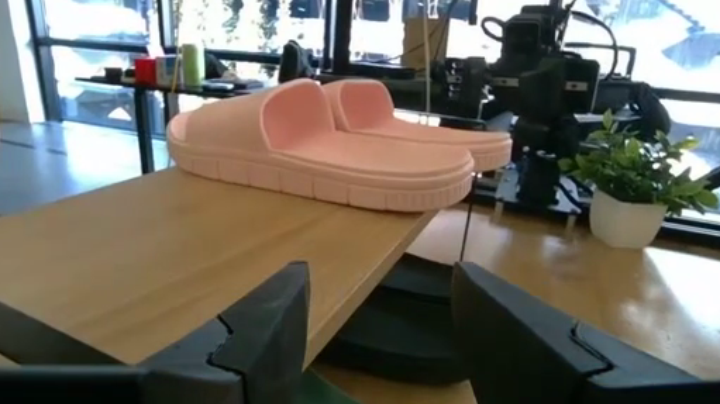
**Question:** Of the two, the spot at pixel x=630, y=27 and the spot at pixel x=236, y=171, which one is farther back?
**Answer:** spot at pixel x=630, y=27

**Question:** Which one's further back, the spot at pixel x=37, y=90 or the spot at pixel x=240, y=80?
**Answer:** spot at pixel x=37, y=90

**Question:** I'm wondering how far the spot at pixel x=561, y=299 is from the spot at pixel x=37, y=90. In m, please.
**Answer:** 4.48

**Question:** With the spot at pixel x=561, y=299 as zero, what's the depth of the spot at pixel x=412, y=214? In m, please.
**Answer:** -0.19

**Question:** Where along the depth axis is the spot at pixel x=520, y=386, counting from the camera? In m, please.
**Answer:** 0.07

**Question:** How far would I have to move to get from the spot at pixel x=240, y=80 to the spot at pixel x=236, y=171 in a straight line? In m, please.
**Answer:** 2.08

